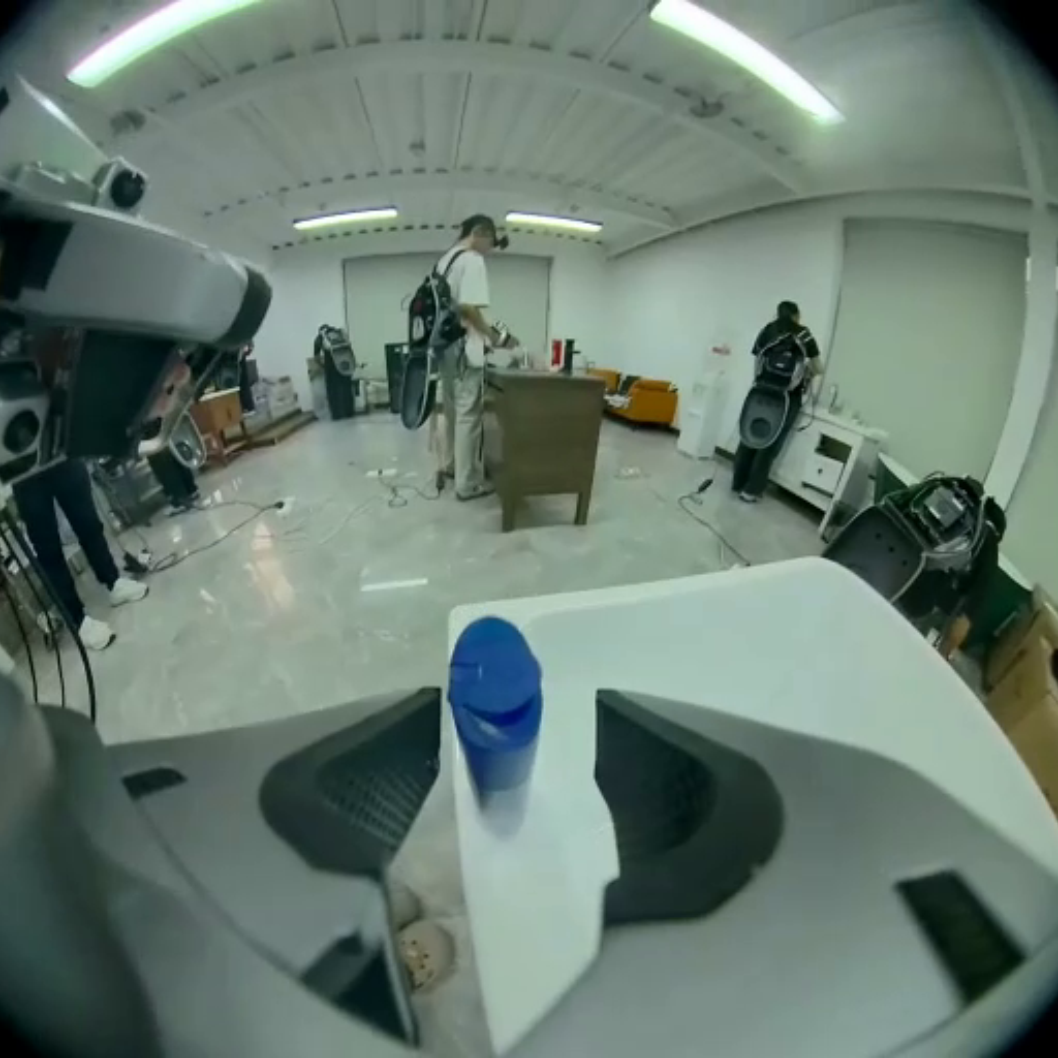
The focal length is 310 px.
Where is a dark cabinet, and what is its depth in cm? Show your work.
Location: (546, 445)
Endpoints: (499, 449), (596, 449)
Apparent size = 596 - 499 = 97 px
True size ≈ 47.2 cm
Distance = focal length × true size / apparent size = 310 × 47.2 / 97 = 150.8 cm
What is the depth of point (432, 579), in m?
1.356
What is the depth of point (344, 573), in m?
1.372
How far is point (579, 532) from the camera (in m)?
1.687
